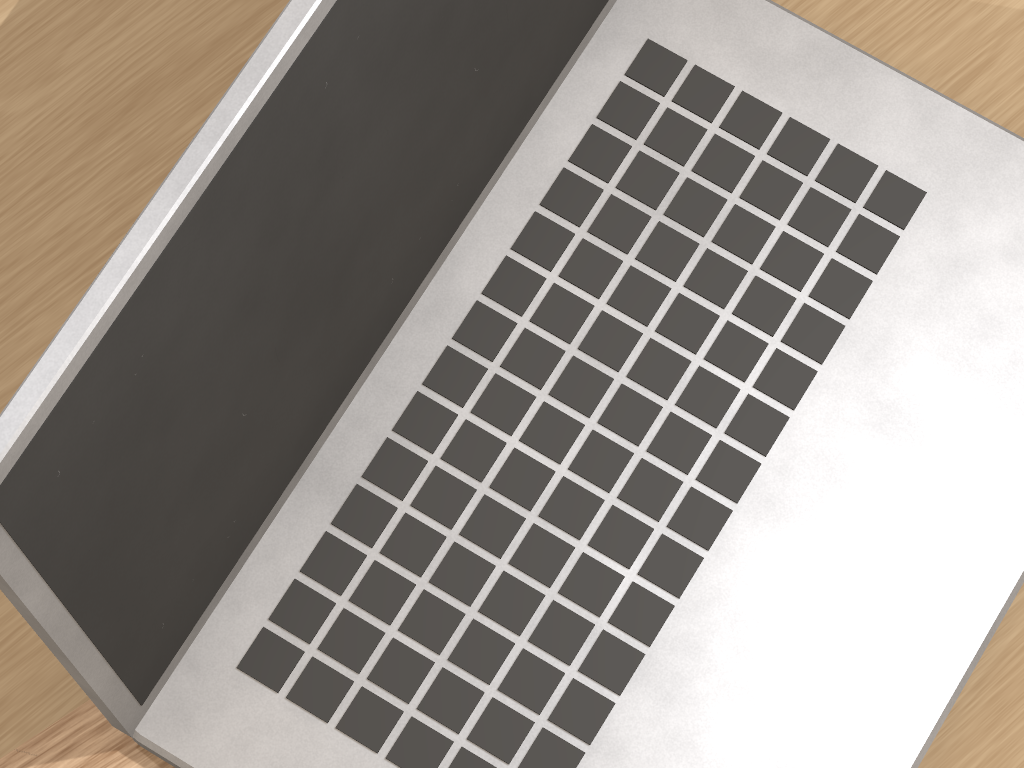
The range from the camera to the spot at (211,152) is 808mm.
From where the picture was taken, the laptop at (539,403) is about 999mm away.
The distance separating the laptop at (539,403) and the spot at (405,376) is roughly 46mm.
